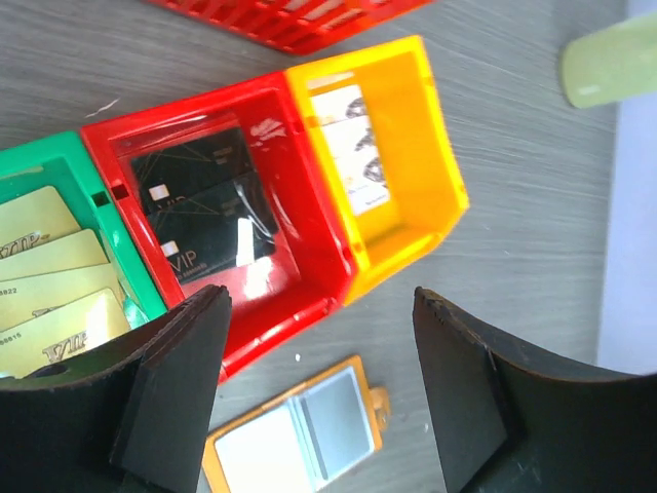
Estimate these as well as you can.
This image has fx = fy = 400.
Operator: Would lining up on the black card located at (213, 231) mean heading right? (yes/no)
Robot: no
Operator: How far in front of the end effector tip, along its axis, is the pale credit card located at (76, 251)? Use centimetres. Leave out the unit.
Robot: 8.3
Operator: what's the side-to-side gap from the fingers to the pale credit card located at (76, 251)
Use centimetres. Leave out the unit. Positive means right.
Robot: -15.9
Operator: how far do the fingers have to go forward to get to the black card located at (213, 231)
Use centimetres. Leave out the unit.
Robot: 12.2
